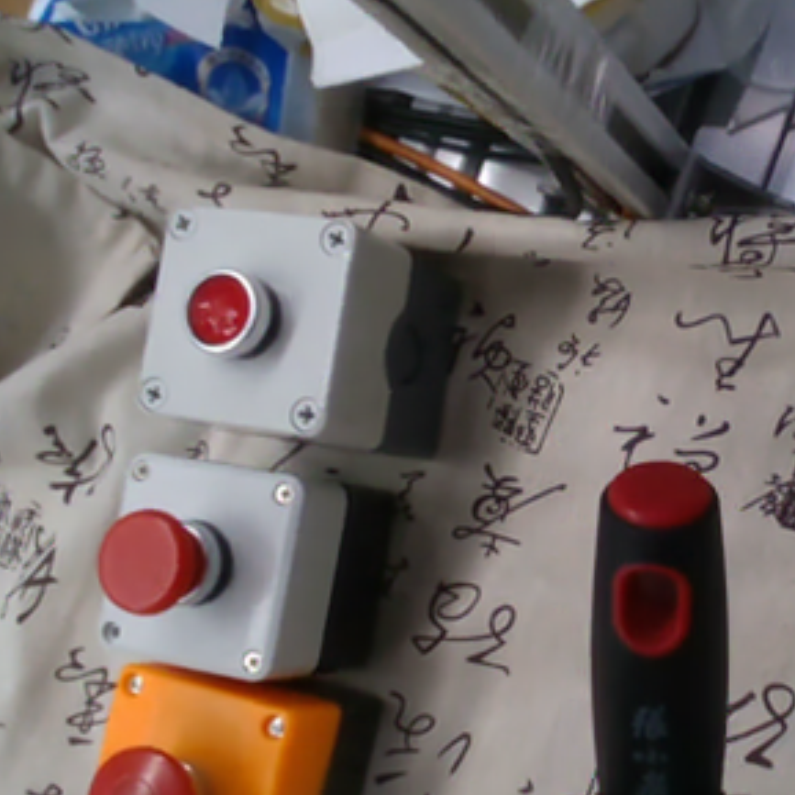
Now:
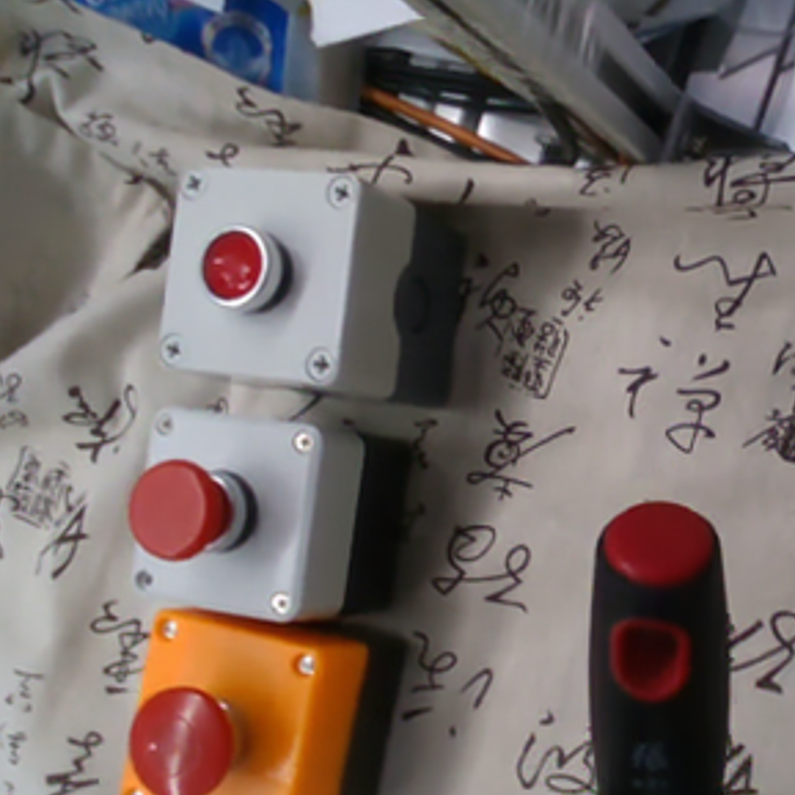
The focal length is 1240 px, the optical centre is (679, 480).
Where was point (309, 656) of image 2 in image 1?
[279, 717]
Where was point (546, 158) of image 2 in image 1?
[548, 209]
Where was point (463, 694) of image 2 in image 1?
[440, 759]
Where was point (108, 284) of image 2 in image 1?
[90, 320]
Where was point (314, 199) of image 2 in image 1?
[307, 244]
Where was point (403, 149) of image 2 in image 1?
[401, 195]
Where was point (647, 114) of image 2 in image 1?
[654, 168]
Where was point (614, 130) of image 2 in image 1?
[619, 184]
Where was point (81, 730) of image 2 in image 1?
[40, 782]
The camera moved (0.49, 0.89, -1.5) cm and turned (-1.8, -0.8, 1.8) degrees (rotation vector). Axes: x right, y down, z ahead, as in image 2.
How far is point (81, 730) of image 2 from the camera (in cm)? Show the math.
In image 1: (40, 782)
Lens distortion: small
Without the rotation = (40, 782) rotated by (1.8, 0.8, -1.8) degrees = (75, 758)
Shift in y = 758 − 730 = 28 px
Pixels from centre = 758 − 480 = 278 px
Depth = (focal length × move down − pixels from centre × move ahead) / shift = (1240 × 0.89 − 278 × (-1.5)) / 28 = (1103.6 − (-417)) / 28 = 1520.6 / 28 = 54.3 cm
